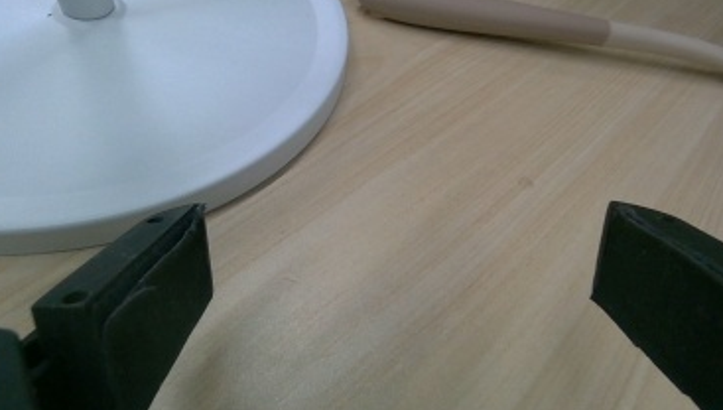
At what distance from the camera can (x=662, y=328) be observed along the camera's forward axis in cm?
7.3

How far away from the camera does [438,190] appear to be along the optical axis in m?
0.162

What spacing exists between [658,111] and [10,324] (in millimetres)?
277

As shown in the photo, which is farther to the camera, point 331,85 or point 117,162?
point 331,85

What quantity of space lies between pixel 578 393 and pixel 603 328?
0.083 feet

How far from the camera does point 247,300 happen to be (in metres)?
0.126

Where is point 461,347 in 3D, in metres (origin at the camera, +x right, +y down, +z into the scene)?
(0.030, 0.043, 0.129)

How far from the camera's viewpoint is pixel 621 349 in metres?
0.137

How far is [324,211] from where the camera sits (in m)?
0.147

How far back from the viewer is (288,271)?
0.133m

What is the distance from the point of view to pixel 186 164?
0.136 m

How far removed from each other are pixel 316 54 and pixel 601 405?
0.160 metres

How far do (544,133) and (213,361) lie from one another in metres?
0.161

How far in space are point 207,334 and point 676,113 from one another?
0.243 m

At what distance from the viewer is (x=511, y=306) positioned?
0.139m

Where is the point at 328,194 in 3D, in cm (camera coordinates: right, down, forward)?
(-1.2, -0.4, 15.2)

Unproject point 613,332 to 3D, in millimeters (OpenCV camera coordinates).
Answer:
(82, 41, 140)

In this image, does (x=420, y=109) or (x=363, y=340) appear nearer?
(x=363, y=340)

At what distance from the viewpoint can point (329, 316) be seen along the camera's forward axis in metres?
0.128

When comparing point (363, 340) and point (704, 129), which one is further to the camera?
point (704, 129)

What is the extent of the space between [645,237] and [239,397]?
0.099 meters

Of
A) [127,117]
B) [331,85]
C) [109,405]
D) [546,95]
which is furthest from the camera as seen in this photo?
[546,95]

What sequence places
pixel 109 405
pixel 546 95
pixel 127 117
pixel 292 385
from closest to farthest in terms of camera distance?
pixel 109 405 < pixel 292 385 < pixel 127 117 < pixel 546 95
